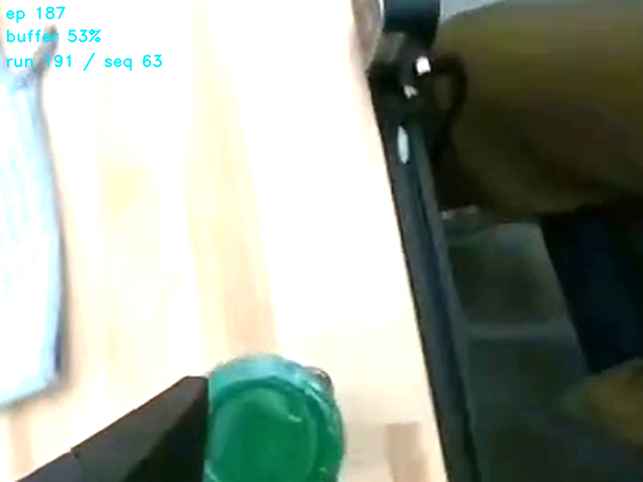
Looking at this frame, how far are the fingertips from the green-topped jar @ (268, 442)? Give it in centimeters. 5 centimeters
